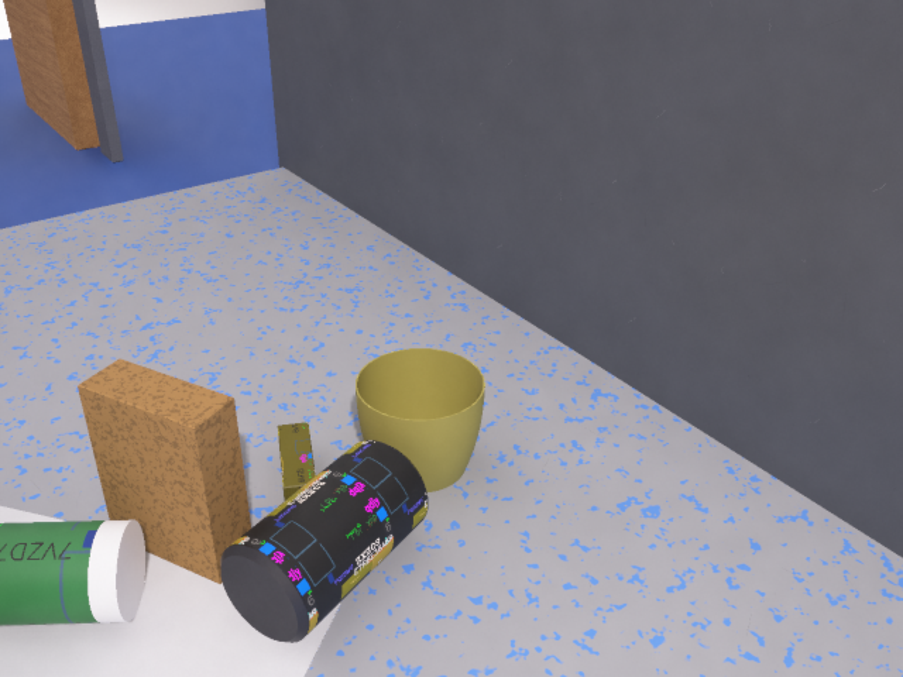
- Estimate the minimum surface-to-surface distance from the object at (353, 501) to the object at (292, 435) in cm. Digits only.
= 1.1
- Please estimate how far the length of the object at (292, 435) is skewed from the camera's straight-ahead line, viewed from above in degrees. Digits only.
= 13
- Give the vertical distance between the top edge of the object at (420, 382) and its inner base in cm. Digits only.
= 6.2
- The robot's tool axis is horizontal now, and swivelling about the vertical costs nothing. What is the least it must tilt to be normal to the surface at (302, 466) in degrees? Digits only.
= 90
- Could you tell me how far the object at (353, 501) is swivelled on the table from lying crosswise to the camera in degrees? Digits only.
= 56
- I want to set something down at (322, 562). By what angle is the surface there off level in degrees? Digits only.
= 51
